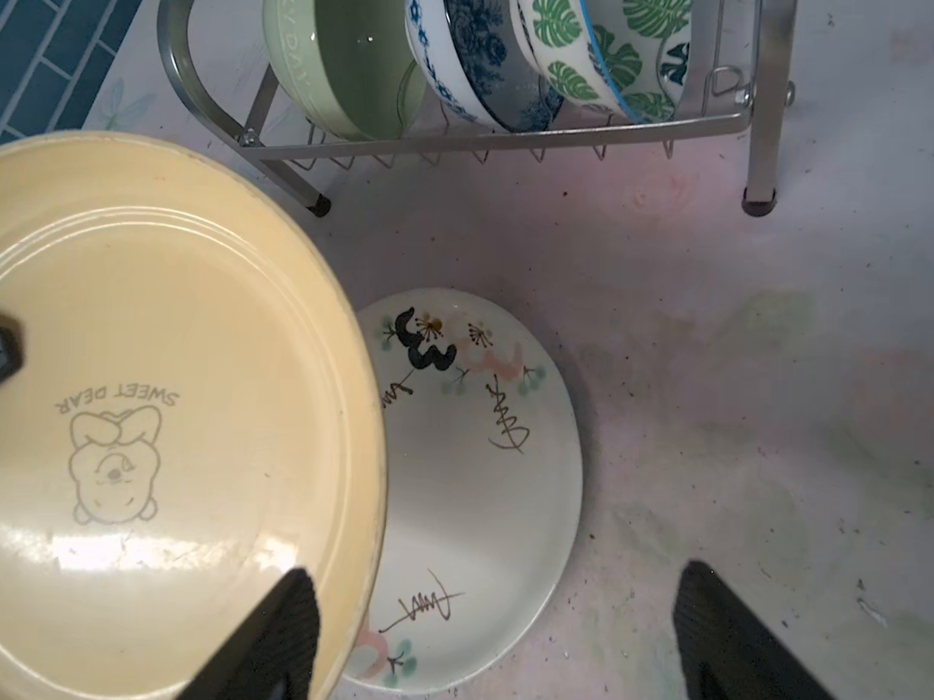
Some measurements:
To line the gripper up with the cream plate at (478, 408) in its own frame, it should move 0.1 inches left and 3.8 inches down.
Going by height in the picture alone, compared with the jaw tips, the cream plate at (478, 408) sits higher.
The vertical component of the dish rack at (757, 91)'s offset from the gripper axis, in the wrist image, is 2.5 inches up.
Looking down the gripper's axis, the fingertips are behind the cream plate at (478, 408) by 6.9 inches.
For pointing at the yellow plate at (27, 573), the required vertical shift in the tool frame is down.
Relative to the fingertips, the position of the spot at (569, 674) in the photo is lower.
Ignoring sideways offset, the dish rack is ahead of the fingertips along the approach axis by 6.2 inches.
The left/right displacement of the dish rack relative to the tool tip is 4.4 inches right.
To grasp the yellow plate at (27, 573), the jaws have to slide left.
